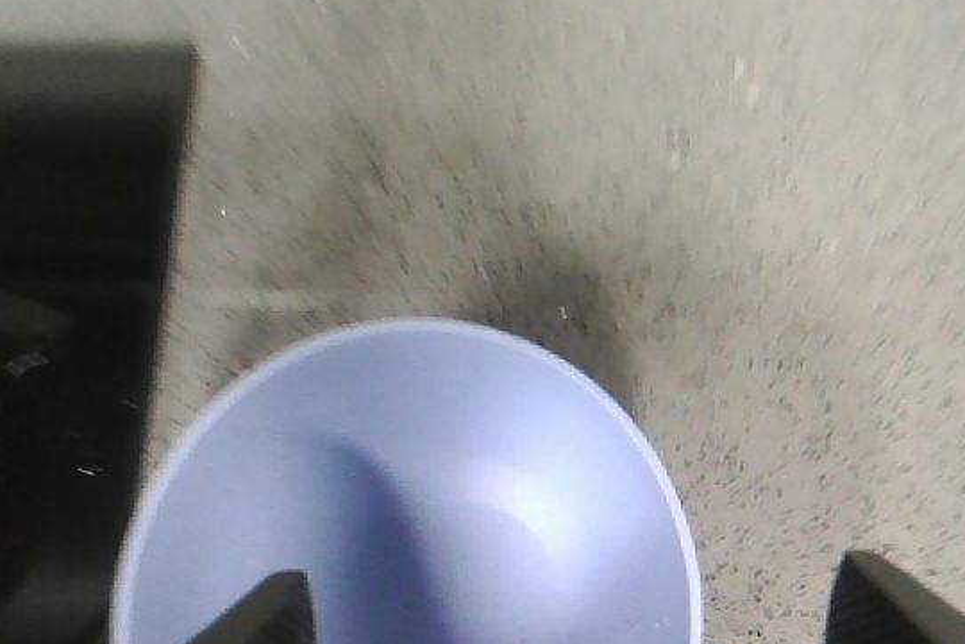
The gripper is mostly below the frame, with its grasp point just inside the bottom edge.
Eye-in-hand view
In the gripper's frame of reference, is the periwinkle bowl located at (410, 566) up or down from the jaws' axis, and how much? Down 8.1 centimeters.
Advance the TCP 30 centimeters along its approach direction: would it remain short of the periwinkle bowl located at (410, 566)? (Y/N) N.
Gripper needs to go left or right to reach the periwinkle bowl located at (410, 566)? Left.
